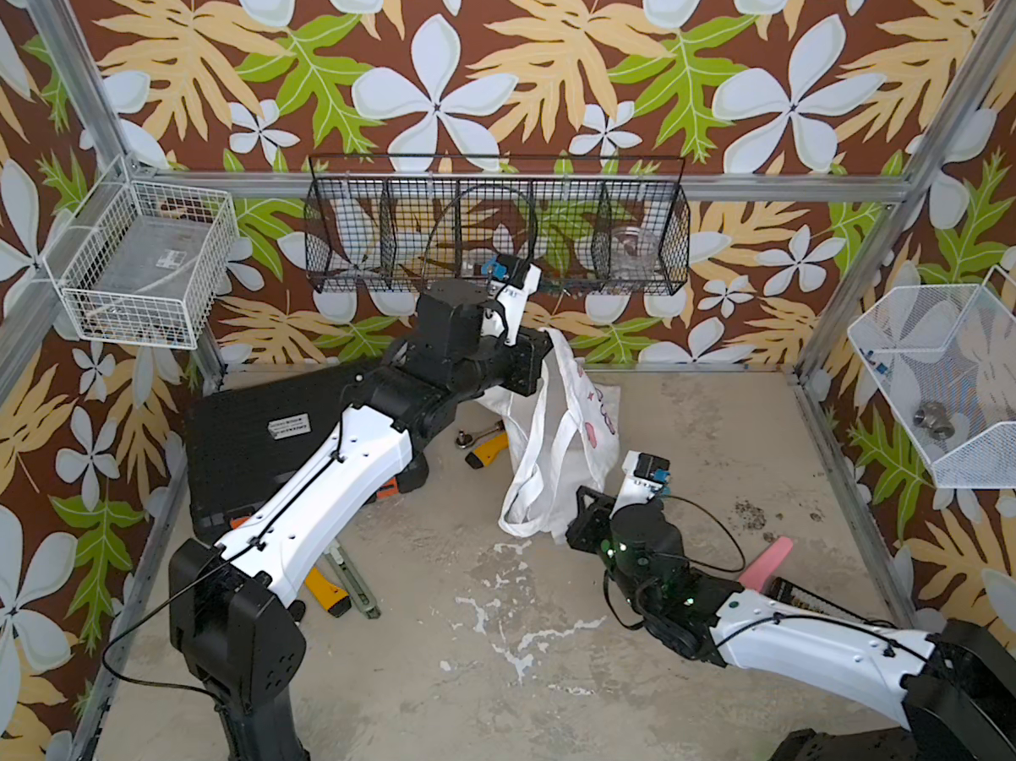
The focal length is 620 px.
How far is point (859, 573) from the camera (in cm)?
96.3
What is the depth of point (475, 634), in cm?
90.2
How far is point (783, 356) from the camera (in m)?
1.264
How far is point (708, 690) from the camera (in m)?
0.854
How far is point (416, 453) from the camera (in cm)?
57.8
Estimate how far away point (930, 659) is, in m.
0.470
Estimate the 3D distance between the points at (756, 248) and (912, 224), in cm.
22.7
